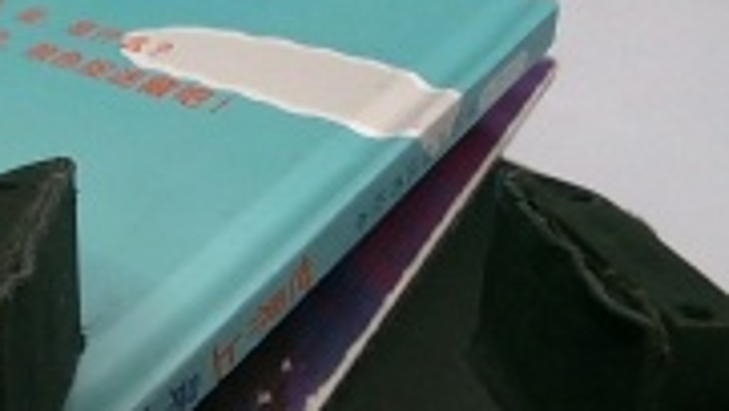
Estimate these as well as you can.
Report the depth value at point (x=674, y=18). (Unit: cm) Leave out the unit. 35.7
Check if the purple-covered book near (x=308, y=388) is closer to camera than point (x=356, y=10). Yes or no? Yes.
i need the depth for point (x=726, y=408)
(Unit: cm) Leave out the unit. 7.5
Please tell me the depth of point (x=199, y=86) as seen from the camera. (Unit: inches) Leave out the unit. 6.8
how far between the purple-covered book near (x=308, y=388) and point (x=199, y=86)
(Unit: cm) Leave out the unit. 6.8
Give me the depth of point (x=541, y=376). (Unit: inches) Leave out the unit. 3.5
